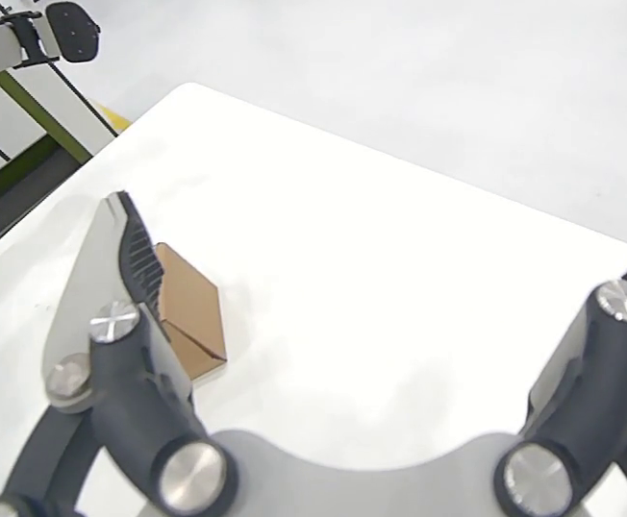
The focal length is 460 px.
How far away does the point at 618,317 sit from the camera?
0.069 metres

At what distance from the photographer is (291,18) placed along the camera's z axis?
6.913 ft

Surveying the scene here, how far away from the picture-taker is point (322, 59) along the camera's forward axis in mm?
1801

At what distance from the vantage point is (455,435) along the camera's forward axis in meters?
0.302

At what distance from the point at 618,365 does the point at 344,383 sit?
0.991 ft

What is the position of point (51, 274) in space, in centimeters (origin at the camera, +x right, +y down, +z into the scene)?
(-30.8, 1.4, 59.9)

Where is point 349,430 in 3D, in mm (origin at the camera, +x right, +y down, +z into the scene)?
(25, 115, 340)

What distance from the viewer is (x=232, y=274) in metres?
0.470

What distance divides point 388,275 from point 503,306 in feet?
0.321

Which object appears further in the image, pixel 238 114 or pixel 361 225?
pixel 238 114

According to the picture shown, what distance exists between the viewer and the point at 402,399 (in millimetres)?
331

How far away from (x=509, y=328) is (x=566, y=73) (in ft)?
4.012

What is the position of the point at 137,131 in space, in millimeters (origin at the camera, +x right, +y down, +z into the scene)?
(-269, -195, 712)

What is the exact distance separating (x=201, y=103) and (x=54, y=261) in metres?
0.286

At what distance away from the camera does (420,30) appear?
63.91 inches

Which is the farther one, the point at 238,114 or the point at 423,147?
the point at 423,147

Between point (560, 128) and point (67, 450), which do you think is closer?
point (67, 450)

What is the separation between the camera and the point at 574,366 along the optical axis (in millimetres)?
69

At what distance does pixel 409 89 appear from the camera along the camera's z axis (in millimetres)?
1466

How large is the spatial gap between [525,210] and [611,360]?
1.045 ft

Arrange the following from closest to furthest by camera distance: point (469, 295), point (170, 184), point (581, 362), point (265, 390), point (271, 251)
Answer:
point (581, 362) → point (469, 295) → point (265, 390) → point (271, 251) → point (170, 184)

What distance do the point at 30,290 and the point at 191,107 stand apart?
316 mm

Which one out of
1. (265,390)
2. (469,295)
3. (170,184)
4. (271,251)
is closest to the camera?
(469,295)
